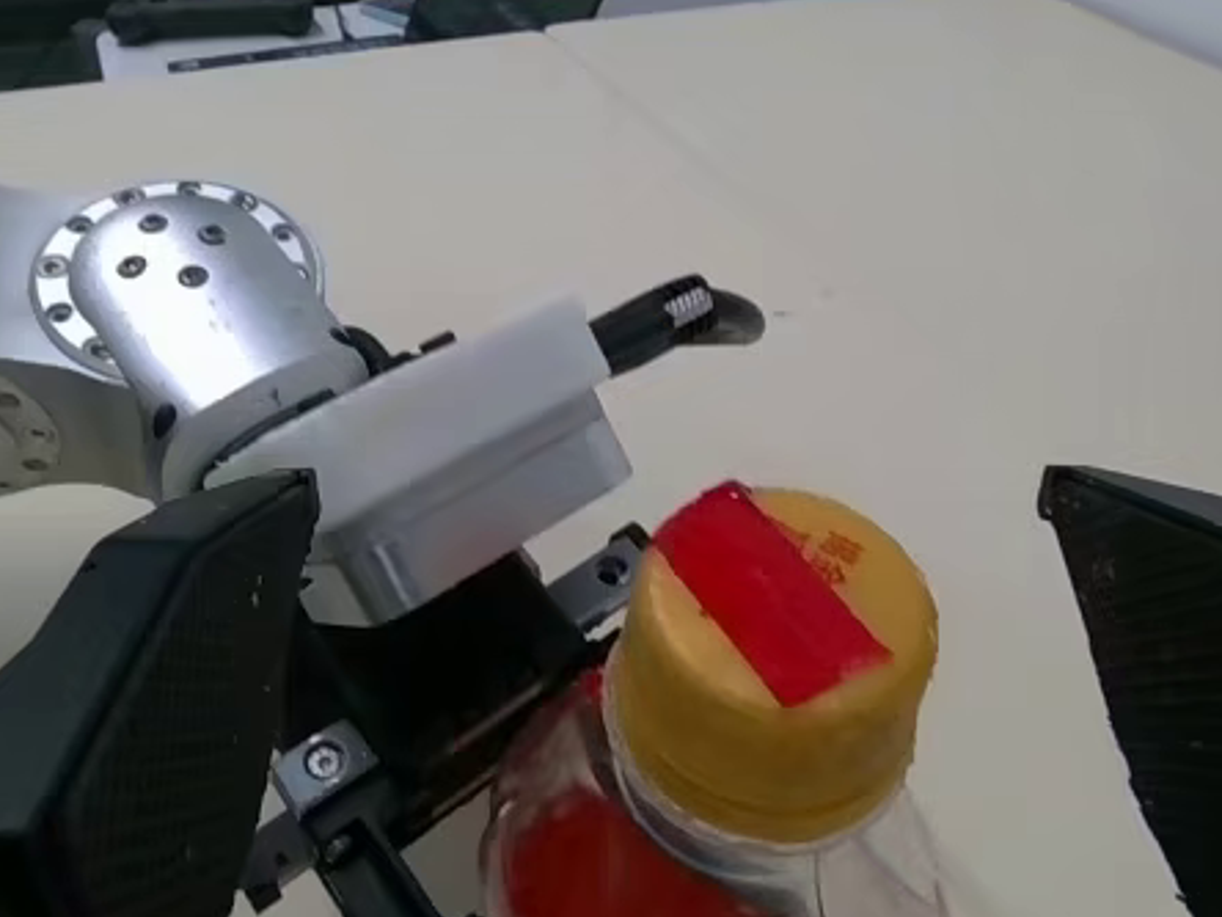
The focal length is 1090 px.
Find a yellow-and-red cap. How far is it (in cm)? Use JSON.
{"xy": [772, 631], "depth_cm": 9.9}
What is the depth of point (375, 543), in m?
0.14
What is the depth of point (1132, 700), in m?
0.09
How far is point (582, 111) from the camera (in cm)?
58.5
